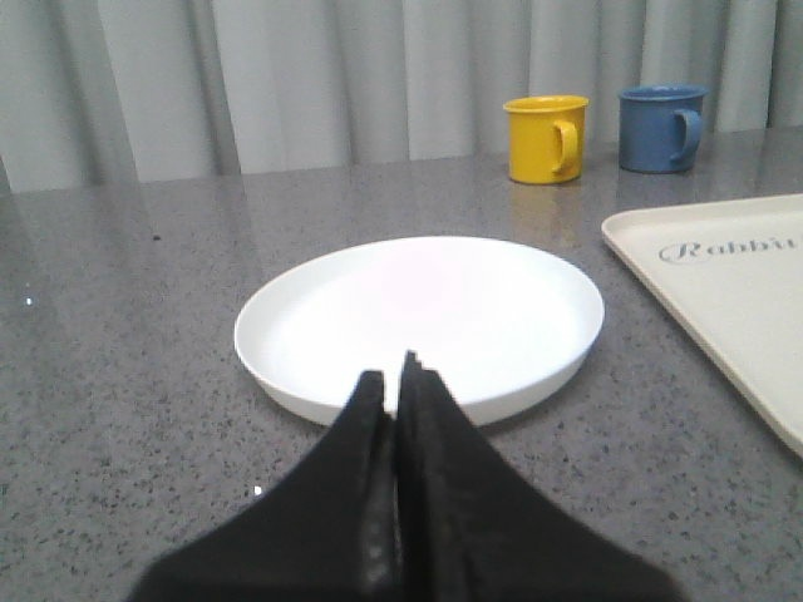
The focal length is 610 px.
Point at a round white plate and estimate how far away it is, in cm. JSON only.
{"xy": [422, 319], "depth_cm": 34.2}
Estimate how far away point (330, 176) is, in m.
0.68
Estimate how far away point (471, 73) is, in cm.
68.4
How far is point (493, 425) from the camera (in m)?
0.25
